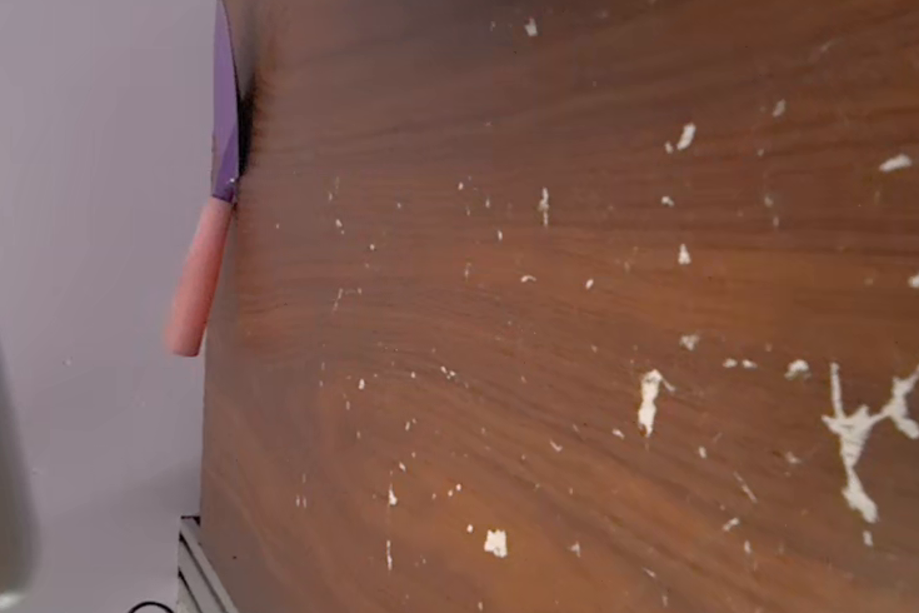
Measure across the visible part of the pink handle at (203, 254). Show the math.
True span: about 10.0 cm
Opposite edges: (178, 355), (218, 200)
Span in the image = sqrt((218 - 178)^2 + (355 - 200)^2) = 160 px
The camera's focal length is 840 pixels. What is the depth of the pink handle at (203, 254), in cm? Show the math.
Distance = focal length * true span / span in the image = 840 * 10.0 / 160 = 52.5 cm
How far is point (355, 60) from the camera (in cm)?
35.9
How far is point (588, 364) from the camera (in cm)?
21.7
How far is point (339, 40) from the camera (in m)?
0.38
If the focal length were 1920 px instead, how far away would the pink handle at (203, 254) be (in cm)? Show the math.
Distance = focal length * true span / span in the image = 1920 * 10.0 / 160 = 120.0 cm
